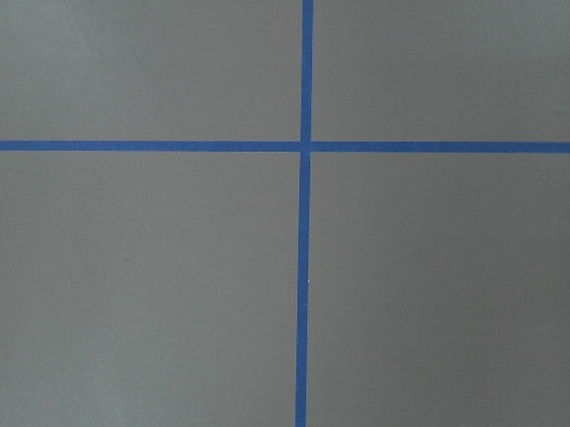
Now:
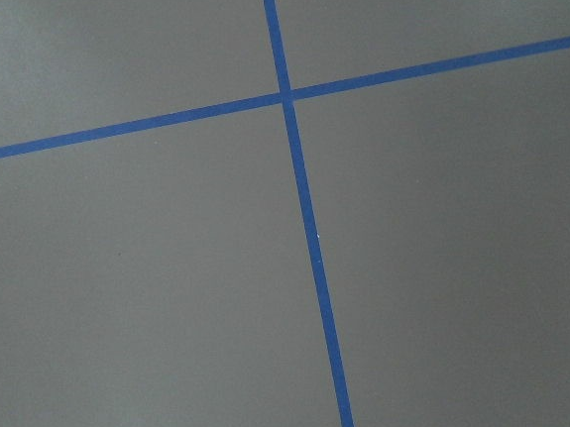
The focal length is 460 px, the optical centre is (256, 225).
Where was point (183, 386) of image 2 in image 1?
[164, 387]
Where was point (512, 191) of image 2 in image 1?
[494, 277]
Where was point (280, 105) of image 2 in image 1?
[298, 153]
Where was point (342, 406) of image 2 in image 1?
out of view
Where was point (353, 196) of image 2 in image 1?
[347, 251]
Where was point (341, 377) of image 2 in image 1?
[303, 408]
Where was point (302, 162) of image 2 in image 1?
[308, 211]
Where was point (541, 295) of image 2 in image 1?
[498, 375]
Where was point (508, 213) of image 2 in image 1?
[485, 296]
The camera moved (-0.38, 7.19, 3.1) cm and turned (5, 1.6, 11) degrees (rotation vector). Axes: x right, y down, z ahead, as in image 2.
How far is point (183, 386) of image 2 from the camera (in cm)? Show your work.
In image 1: (164, 387)
Lens distortion: small
Without the rotation = (164, 387) rotated by (-5, -1.6, -11) degrees = (185, 451)
Disparity in y = 451 - 386 = 65 px
Pixels from centre = 451 - 225 = 226 px
Depth = (focal length · move down - pixels from centre · move ahead) / disparity = (460 · 7.19 - 226 · 3.1) / 65 = (3307.4 - 700.6) / 65 = 2606.8 / 65 = 40.1 cm
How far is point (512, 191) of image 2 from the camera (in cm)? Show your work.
In image 1: (494, 277)
Lens distortion: small
Without the rotation = (494, 277) rotated by (-5, -1.6, -11) degrees = (489, 272)
Disparity in y = 272 - 191 = 81 px
Pixels from centre = 272 - 225 = 47 px
Depth = (focal length · move down - pixels from centre · move ahead) / disparity = (460 · 7.19 - 47 · 3.1) / 81 = (3307.4 - 145.7) / 81 = 3161.7 / 81 = 39.0 cm
